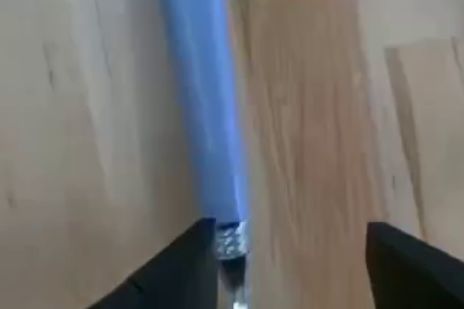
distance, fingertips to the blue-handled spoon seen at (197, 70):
5.1 cm
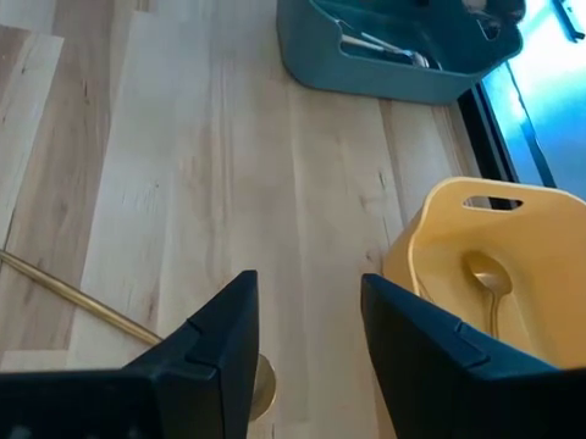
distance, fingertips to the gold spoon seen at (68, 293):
17.3 cm
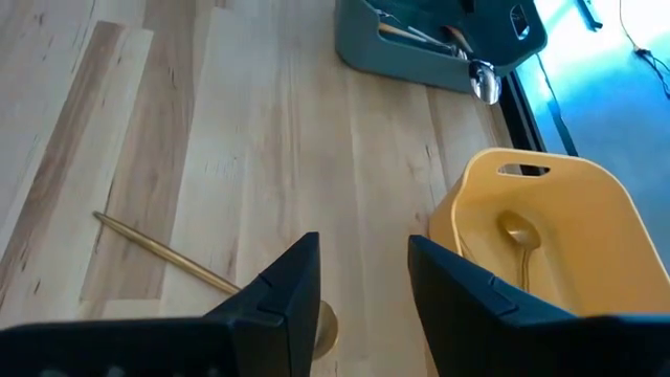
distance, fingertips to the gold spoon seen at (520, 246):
24.2 cm
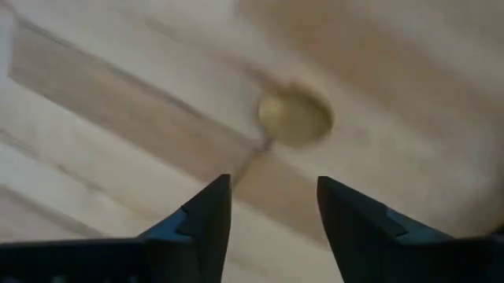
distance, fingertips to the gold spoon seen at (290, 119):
4.7 cm
